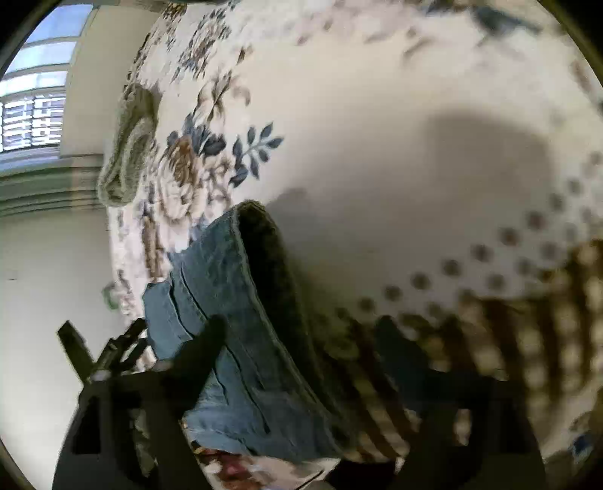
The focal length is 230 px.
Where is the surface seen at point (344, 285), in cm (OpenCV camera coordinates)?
(3.0, 2.0, 14.8)

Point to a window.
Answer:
(34,113)

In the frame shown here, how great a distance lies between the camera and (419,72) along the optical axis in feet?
0.307

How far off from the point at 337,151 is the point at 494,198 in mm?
99

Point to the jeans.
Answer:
(234, 320)

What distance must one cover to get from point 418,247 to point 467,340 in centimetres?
6.4

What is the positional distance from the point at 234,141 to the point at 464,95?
197 millimetres

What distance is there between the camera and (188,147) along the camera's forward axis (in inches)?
10.55

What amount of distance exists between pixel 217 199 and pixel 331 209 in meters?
0.134

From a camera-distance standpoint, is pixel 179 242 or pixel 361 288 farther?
pixel 179 242

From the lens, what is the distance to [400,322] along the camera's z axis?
12.7 centimetres

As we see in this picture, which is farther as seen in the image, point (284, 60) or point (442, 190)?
point (284, 60)

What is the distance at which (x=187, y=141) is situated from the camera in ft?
0.886

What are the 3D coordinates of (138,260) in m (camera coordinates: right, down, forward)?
(-0.401, 0.014, 0.480)

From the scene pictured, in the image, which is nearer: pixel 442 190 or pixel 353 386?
pixel 442 190

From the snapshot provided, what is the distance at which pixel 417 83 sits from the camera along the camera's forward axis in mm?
97

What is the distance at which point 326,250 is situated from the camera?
5.99 inches

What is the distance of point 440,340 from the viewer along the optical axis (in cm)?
11.2

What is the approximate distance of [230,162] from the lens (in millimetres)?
205
